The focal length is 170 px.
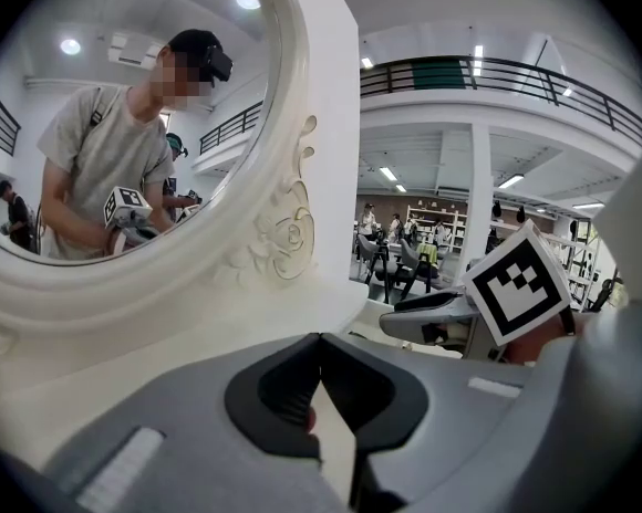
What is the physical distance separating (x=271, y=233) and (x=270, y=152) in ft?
0.39

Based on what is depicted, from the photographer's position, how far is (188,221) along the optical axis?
0.15 m

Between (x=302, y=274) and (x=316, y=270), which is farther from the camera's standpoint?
(x=316, y=270)

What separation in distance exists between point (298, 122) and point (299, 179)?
0.10 m

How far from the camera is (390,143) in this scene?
2711mm

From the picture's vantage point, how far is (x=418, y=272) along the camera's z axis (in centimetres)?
168.0

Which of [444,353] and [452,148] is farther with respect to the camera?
[452,148]

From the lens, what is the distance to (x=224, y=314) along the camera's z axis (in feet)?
0.66

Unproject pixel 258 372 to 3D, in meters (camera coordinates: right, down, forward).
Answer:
(-0.027, 0.051, 0.062)

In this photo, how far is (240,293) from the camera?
0.22 meters

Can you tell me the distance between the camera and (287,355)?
77 mm

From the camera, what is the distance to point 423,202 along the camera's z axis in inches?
159.00

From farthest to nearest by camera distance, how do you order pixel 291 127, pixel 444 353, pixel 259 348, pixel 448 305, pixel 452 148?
pixel 452 148 → pixel 444 353 → pixel 291 127 → pixel 448 305 → pixel 259 348

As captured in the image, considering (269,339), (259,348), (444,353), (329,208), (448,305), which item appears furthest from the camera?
(329,208)

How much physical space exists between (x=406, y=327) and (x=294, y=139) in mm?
306

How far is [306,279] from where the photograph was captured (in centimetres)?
34.3

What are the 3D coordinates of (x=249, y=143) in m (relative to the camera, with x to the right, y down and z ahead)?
(-0.107, -0.172, 0.211)

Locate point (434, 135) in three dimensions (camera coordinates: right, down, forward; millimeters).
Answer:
(1856, -1957, 2057)

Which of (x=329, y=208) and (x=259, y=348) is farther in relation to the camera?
(x=329, y=208)

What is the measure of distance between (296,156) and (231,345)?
0.29m

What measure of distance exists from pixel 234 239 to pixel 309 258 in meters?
0.17

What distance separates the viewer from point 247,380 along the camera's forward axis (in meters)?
0.06

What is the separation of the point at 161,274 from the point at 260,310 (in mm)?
147
